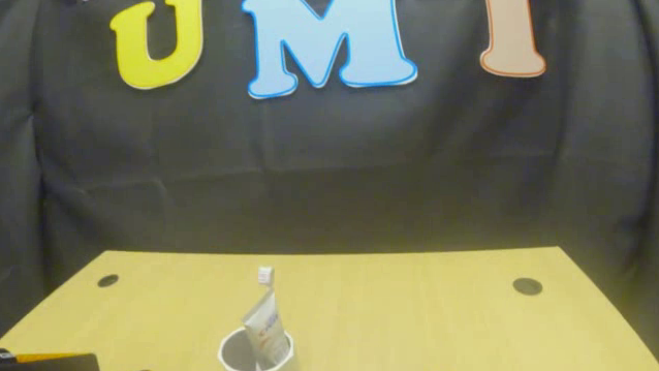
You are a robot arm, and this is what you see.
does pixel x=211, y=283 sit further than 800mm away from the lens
no
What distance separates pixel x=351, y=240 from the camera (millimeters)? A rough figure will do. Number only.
751
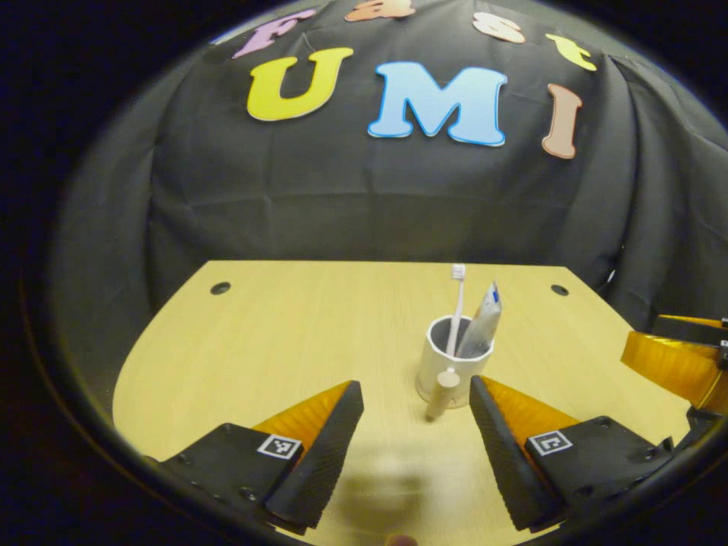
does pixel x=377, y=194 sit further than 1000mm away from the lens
no
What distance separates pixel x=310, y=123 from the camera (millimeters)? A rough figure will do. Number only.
477
